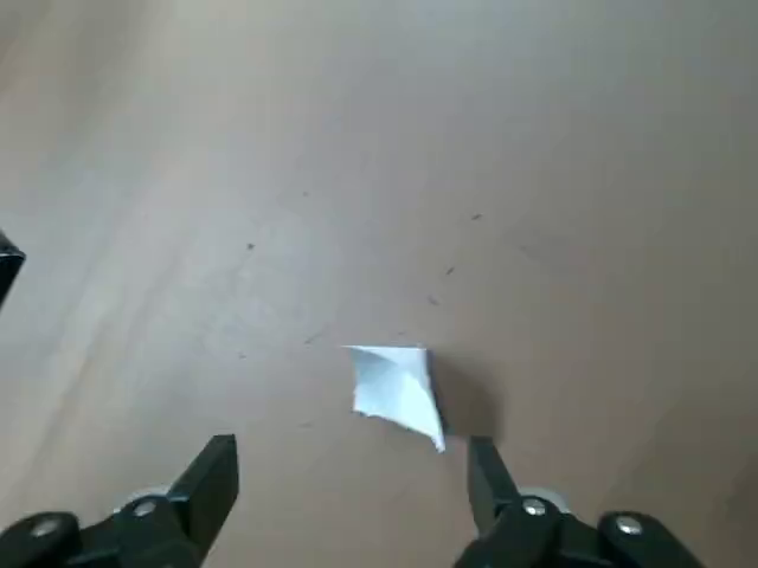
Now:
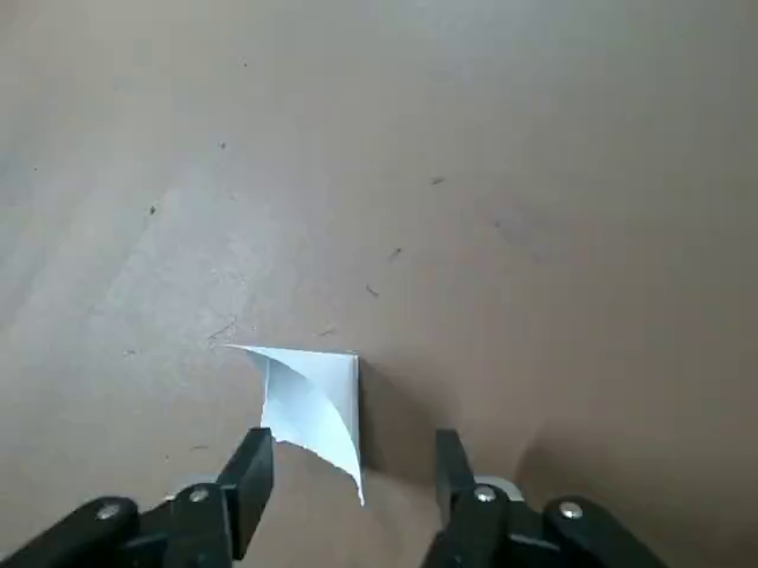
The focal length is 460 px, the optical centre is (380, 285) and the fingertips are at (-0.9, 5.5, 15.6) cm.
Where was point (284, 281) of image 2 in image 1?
[363, 295]
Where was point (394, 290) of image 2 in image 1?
[450, 299]
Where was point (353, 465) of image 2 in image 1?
[432, 427]
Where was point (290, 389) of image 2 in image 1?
[377, 375]
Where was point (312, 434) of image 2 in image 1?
[396, 409]
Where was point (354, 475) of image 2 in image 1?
[433, 435]
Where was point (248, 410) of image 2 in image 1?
[342, 393]
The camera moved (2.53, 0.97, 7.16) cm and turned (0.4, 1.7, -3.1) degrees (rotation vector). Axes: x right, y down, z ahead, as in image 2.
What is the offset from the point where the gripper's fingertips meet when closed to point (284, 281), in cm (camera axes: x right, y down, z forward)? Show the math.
In image 1: (363, 295)
Lens distortion: small
Without the rotation = (363, 295) rotated by (-0.4, -1.7, 3.1) degrees = (349, 297)
Shift in x = 349 - 284 = 65 px
Pixels from centre = 349 - 380 = -31 px
Depth = (focal length * move right - pixels from centre * move ahead) / shift = (460 * 2.53 - (-31) * 7.16) / 65 = (1163.8 - (-221.96)) / 65 = 1385.76 / 65 = 21.3 cm
Right of the camera = (x - centre x) * depth / focal length = (284 - 380) * 21.3 / 460 = -4.4 cm
Down from the camera = (y - centre y) * depth / focal length = (281 - 285) * 21.3 / 460 = -0.2 cm
From the fingertips = (right, down, depth) - fingertips = (-4.4, -0.2, 21.3) - (-0.9, 5.5, 15.6) = (-3.5, -5.7, 5.7) cm
Between the fingers? no
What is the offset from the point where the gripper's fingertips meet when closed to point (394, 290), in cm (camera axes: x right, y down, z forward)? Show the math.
In image 1: (450, 299)
Lens distortion: small
Without the rotation = (450, 299) rotated by (-0.4, -1.7, 3.1) degrees = (435, 306)
Shift in x = 435 - 394 = 41 px
Pixels from centre = 435 - 380 = 55 px
Depth = (focal length * move right - pixels from centre * move ahead) / shift = (460 * 2.53 - 55 * 7.16) / 41 = (1163.8 - 393.8) / 41 = 770 / 41 = 18.8 cm
Right of the camera = (x - centre x) * depth / focal length = (394 - 380) * 18.8 / 460 = 0.6 cm
Down from the camera = (y - centre y) * depth / focal length = (290 - 285) * 18.8 / 460 = 0.2 cm
From the fingertips = (right, down, depth) - fingertips = (0.6, 0.2, 18.8) - (-0.9, 5.5, 15.6) = (1.5, -5.3, 3.2) cm
Between the fingers? no
